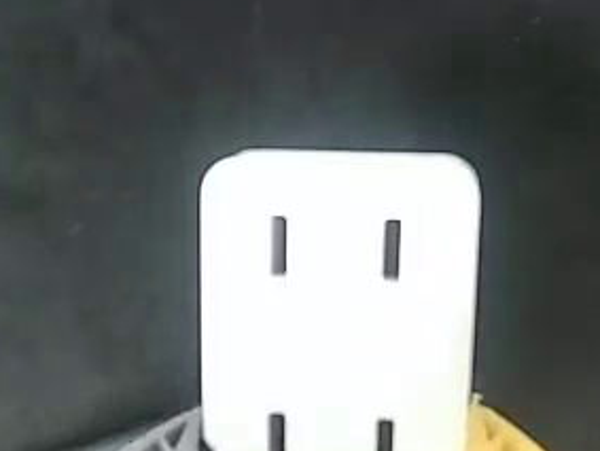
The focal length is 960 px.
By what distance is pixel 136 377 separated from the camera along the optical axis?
166 mm

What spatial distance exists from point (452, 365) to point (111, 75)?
0.265 ft

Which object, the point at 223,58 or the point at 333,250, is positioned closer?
the point at 333,250

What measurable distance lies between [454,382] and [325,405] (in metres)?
0.015

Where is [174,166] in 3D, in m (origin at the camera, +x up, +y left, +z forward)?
(0.010, 0.021, 0.160)

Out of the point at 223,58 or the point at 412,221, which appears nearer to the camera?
the point at 412,221

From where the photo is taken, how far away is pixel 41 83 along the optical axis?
0.161 m

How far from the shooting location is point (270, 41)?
15.5 cm

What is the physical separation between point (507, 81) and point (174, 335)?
69mm

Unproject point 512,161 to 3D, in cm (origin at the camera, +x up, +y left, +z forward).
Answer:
(1.0, -3.3, 15.3)

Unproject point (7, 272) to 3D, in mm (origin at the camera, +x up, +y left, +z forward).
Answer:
(-8, 50, 166)

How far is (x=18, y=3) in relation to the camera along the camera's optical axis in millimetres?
159

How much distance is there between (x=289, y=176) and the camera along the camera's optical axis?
10.7 cm

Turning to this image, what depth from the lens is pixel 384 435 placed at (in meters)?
0.111

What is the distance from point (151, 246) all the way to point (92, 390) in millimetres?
28

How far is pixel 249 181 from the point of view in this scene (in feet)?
0.352

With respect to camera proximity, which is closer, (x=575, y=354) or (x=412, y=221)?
(x=412, y=221)

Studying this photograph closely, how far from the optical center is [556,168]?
15.2 centimetres

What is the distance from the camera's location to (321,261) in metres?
0.107

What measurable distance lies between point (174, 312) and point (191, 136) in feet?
0.098

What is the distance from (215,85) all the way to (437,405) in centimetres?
7.1
